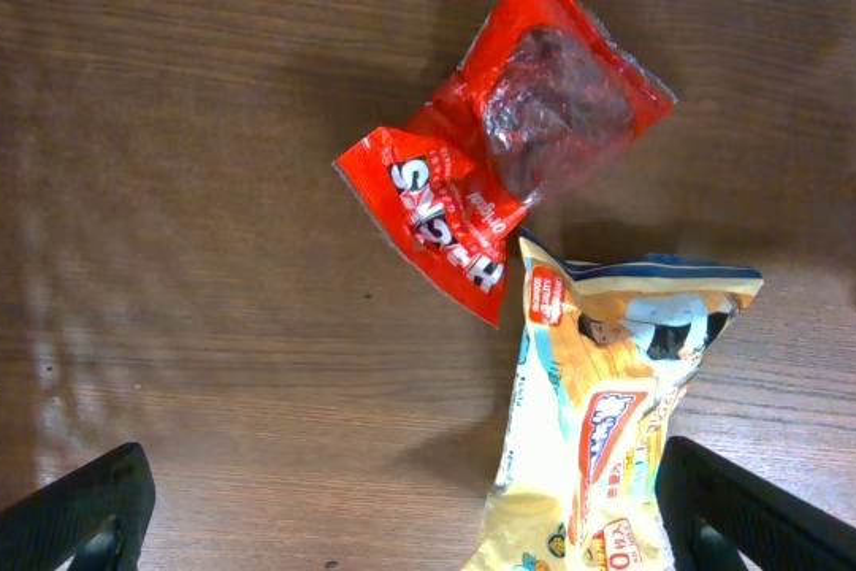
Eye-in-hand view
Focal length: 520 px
Output the position of the red snack packet relative to the camera: x, y, z in cm, axes x right, y down, z forward. -> 6.5, -8.7, 24.3
